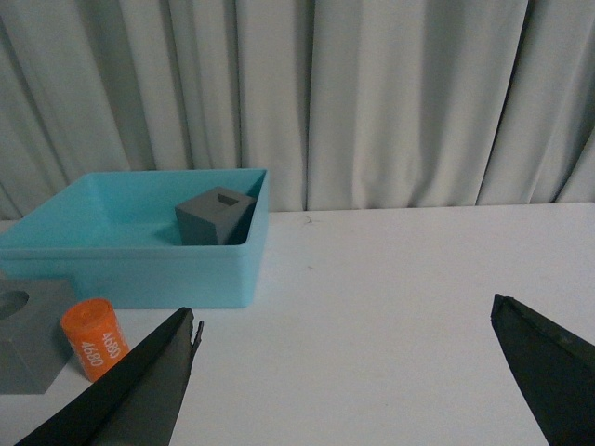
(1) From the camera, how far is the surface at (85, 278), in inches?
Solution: about 17.9in
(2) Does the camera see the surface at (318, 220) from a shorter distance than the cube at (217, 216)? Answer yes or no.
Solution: no
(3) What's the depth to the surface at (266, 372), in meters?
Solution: about 0.398m
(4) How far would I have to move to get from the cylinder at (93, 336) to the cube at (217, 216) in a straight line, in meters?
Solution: about 0.223m
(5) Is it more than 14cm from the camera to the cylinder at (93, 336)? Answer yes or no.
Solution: yes
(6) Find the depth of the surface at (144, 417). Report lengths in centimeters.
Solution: about 7.4cm
